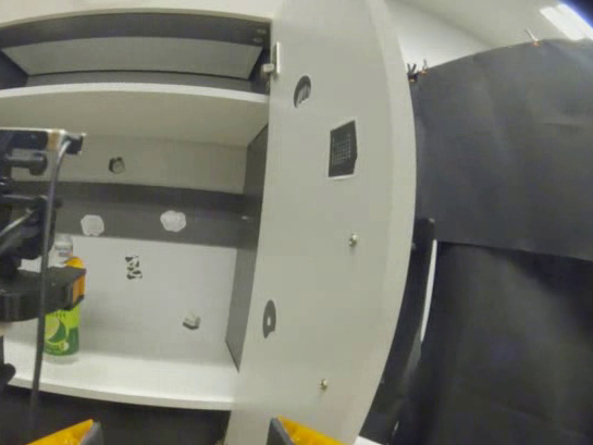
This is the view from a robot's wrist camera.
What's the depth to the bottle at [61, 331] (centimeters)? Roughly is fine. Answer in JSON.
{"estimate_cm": 37}
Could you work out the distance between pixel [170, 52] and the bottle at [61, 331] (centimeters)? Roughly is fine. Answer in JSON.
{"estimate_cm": 57}
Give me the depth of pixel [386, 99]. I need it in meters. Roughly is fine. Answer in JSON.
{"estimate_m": 0.17}
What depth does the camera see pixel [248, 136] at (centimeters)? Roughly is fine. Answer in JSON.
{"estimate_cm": 57}
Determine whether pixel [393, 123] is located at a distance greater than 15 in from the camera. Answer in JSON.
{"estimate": false}
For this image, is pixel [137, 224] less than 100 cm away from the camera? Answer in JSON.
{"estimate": true}
